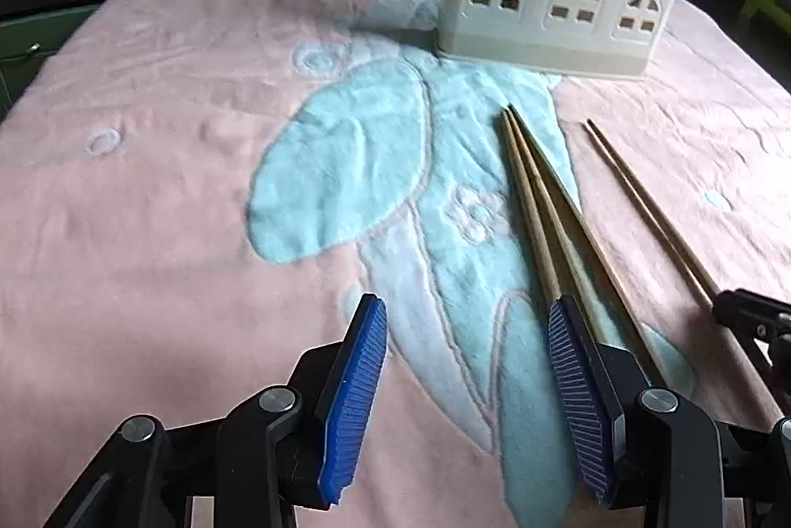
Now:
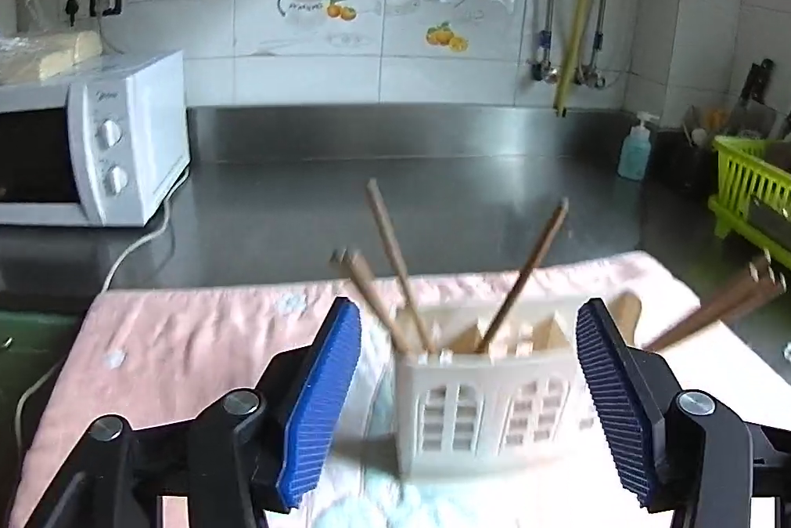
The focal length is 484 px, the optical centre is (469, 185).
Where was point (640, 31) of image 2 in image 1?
out of view
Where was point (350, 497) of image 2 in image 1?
[387, 59]
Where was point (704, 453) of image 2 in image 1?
on the gripper
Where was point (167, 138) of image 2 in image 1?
out of view
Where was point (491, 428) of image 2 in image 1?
out of view
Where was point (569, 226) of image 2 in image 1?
out of view
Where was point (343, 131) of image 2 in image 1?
out of view
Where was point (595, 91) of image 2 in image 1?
out of view
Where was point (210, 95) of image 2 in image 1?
out of view
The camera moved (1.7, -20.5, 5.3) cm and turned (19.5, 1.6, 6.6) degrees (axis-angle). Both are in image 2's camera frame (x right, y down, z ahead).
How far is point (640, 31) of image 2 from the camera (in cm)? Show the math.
Same point in image 1: out of view, so can't triangulate
Depth ≈ 115.4 cm
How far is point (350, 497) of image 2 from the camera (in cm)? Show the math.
Same point in image 1: (387, 59)
Lens distortion: too large to triangulate
Depth ≈ 30.9 cm
